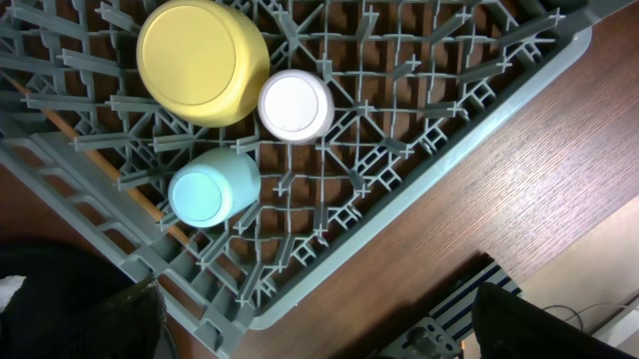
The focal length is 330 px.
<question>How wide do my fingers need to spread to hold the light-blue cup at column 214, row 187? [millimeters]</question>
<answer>My estimate is 59 millimeters.</answer>
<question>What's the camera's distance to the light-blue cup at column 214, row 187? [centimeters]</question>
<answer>It's 27.8 centimeters away.</answer>
